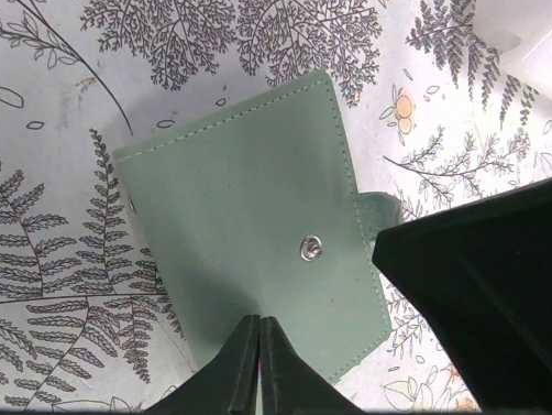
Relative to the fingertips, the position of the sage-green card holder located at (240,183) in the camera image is higher.
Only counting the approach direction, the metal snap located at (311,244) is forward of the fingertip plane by 2.7 cm.
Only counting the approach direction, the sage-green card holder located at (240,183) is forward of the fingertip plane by 2.9 cm.
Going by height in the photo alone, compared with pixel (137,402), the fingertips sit higher.
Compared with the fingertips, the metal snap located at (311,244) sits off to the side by 1.7 cm right.
